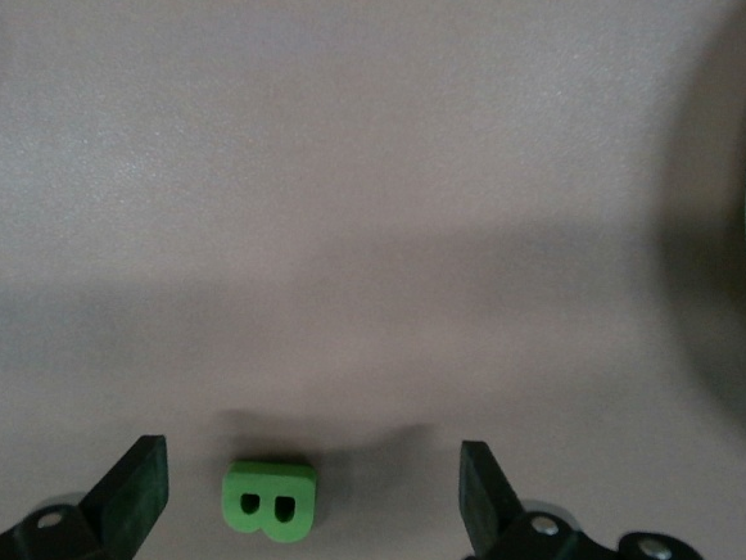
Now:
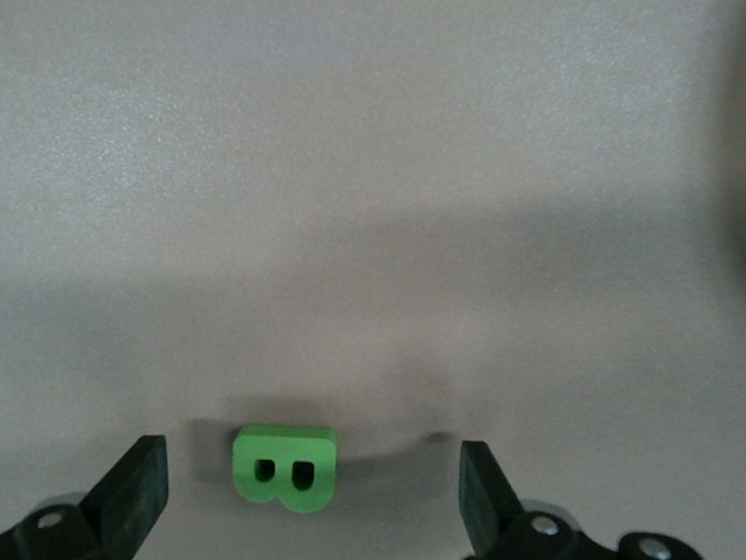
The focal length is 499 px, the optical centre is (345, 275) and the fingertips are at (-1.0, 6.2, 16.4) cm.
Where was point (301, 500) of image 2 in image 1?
[282, 531]
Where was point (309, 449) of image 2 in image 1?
[291, 485]
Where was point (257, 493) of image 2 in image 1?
[243, 524]
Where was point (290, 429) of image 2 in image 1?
[276, 465]
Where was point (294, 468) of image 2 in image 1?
[277, 502]
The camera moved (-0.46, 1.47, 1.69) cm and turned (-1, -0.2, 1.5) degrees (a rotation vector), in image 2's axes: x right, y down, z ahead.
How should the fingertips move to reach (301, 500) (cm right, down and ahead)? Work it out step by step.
Match in image 1: (282, 531)
Lens distortion: small
Without the rotation = (282, 531) rotated by (1, 0.2, -1.5) degrees = (291, 522)
Parallax in y = 522 − 500 = 22 px
Pixels from centre = 522 − 275 = 247 px
Depth = (focal length × move down − pixels from centre × move ahead) ÷ parallax = (499 × 1.47 − 247 × 1.69) ÷ 22 = (733.53 − 417.43) ÷ 22 = 316.1 ÷ 22 = 14.4 cm
Right of the camera = (x − centre x) × depth ÷ focal length = (301 − 345) × 14.4 ÷ 499 = -1.3 cm
Down from the camera = (y − centre y) × depth ÷ focal length = (500 − 275) × 14.4 ÷ 499 = 6.5 cm
Offset = (right, down, depth) − fingertips = (-1.3, 6.5, 14.4) − (-1.0, 6.2, 16.4) = (-0.3, 0.3, -2.0) cm
Between the fingers? yes
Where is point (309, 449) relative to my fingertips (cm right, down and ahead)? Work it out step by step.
Match in image 1: (291, 485)
Lens distortion: small
Without the rotation = (291, 485) rotated by (1, 0.2, -1.5) degrees = (299, 476)
Parallax in y = 476 − 449 = 27 px
Pixels from centre = 476 − 275 = 201 px
Depth = (focal length × move down − pixels from centre × move ahead) ÷ parallax = (499 × 1.47 − 201 × 1.69) ÷ 27 = (733.53 − 339.69) ÷ 27 = 393.84 ÷ 27 = 14.6 cm
Right of the camera = (x − centre x) × depth ÷ focal length = (309 − 345) × 14.6 ÷ 499 = -1.1 cm
Down from the camera = (y − centre y) × depth ÷ focal length = (449 − 275) × 14.6 ÷ 499 = 5.1 cm
Offset = (right, down, depth) − fingertips = (-1.1, 5.1, 14.6) − (-1.0, 6.2, 16.4) = (-0.1, -1.1, -1.8) cm
Between the fingers? maybe
